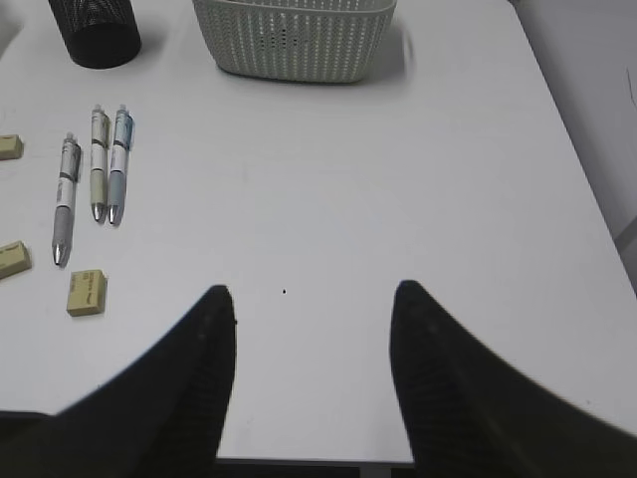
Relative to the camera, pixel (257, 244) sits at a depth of 38.5 cm.
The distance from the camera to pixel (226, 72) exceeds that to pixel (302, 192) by 9.4 cm.
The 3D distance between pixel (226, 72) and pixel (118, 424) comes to 49.0 cm.
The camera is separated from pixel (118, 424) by 6.4 cm.
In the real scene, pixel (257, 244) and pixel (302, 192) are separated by 6.4 cm, point to point.
